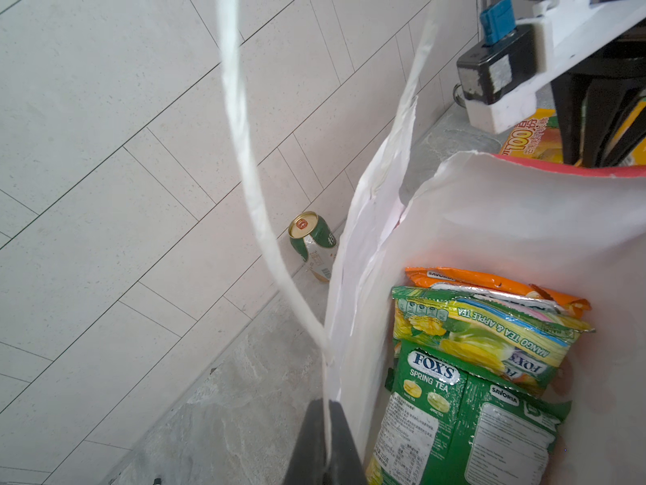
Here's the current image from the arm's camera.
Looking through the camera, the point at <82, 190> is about 34.1 cm away.
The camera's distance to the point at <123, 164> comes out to 35.7 cm.
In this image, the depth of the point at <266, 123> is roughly 44.8 cm.
